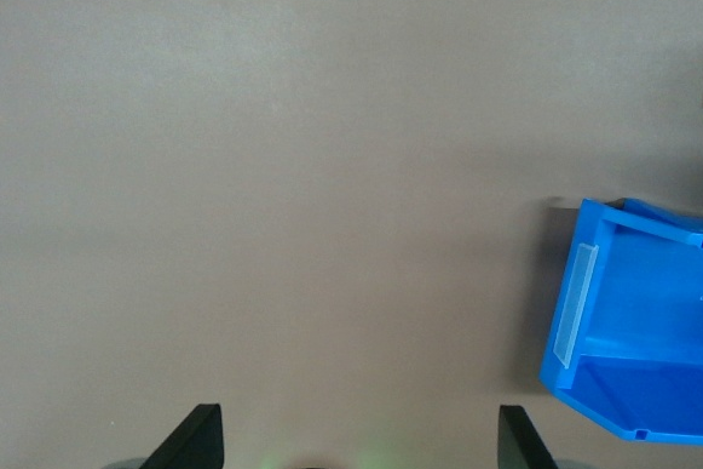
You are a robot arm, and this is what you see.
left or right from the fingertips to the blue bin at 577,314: right
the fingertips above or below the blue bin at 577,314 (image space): below
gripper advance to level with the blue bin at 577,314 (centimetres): 37.8
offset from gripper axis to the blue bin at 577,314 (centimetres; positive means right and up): [22.7, -3.6]
